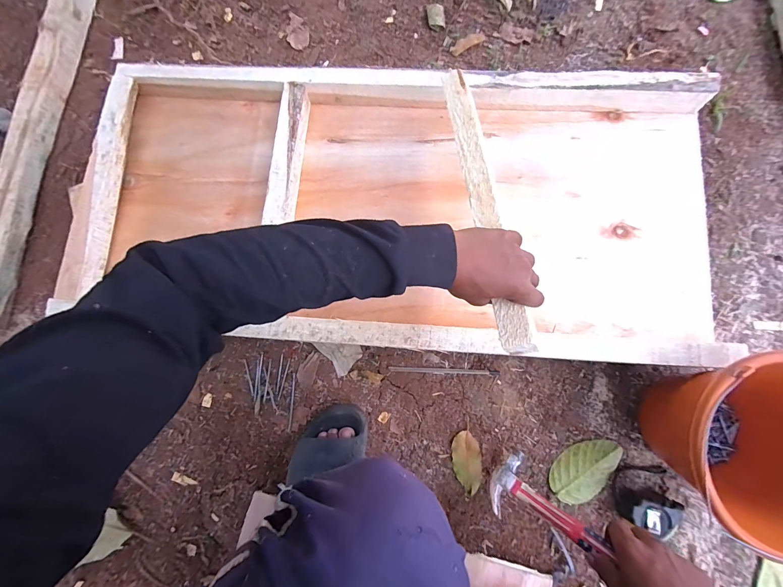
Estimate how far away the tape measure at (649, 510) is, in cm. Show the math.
Opposite edges: (615, 496), (679, 528)
True size ≈ 11.5 cm
Size in the image = √((679 − 615)² + (528 − 496)²) = 72 px
Focal length ≈ 340 px
Depth = focal length × true size / size in the image = 340 × 11.5 / 72 = 54.3 cm
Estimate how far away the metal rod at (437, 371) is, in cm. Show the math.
Opposite edges: (388, 369), (499, 373)
True size ≈ 20.2 cm
Size in the image = √((499 − 388)² + (373 − 369)²) = 111 px
Depth = focal length × true size / size in the image = 340 × 20.2 / 111 = 61.9 cm
